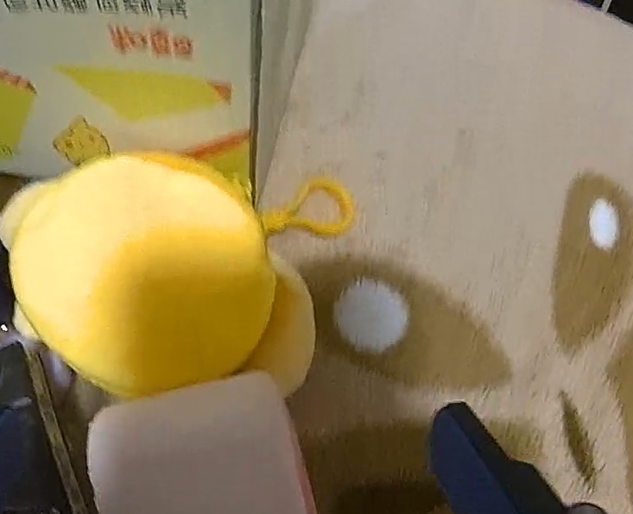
Input: In this image, which is closer: the spot at (93, 12) or the spot at (35, 185)?
Output: The spot at (93, 12).
Input: What distance separates the spot at (236, 422) from the camera? No need to be exact.
Output: 0.12m.
Input: From the camera's point of view, is the spot at (196, 414) or the spot at (383, 249) farther away?
Output: The spot at (383, 249).
